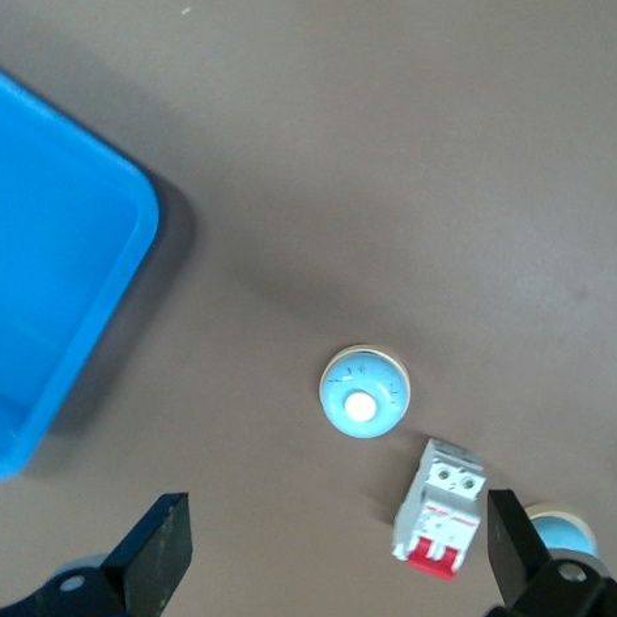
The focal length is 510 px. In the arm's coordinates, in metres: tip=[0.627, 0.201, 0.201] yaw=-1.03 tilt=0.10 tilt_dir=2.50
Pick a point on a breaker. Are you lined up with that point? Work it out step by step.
Breaker: at (442, 509)
Going straight down, the gripper lands at: (376, 364)
Offset right in the image ~ 0.043 m
Offset up in the image ~ -0.084 m
Image right, in the arm's axes = (cos(yaw), sin(yaw)) = (cos(-1.03), sin(-1.03)) = (0.515, -0.857)
Image up, in the arm's axes = (-sin(yaw), cos(yaw)) = (0.857, 0.515)
Move = offset right * image right + offset up * image up = 0.043 * (0.515, -0.857) + (-0.084) * (0.857, 0.515) = (-0.050, -0.080) m
Target = tip + move = (0.627, 0.201) + (-0.050, -0.080) = (0.577, 0.121) m
Distance to move = sqrt((-0.050)**2 + (-0.080)**2) = 0.094 m
Lined up (within 0.02 m)? 0.094 >= 0.02, so no
